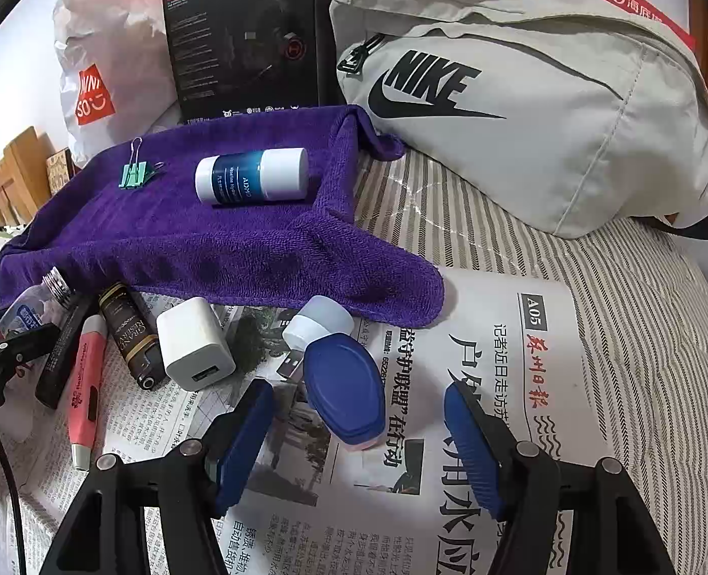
Prompt: Point (x=429, y=162) or the white charger near (x=194, y=345), farther from camera?
Response: point (x=429, y=162)

Prompt: Checking: how far is the blue bottle near (x=346, y=388) from my camera right now? Roughly is fine.
Response: around 9 centimetres

Prompt: In three-dimensional space, how far apart are the white charger near (x=194, y=345) and the dark tube near (x=131, y=340)? Roughly is fine.
Response: around 5 centimetres

Prompt: Can you estimate how far the grey Nike bag near (x=530, y=105) is from the USB plug near (x=290, y=368)? Roughly is fine.
Response: around 20 centimetres

Prompt: Find the depth of the dark tube near (x=131, y=340). Roughly is fine.
Response: around 12 centimetres

Prompt: I'd like the distance from the camera to the USB plug near (x=290, y=368). Roughly is fine.
Response: around 12 centimetres

Prompt: Depth-wise, how much farther is the grey Nike bag near (x=530, y=105) than point (x=222, y=334)? Roughly is fine.
Response: around 2 centimetres

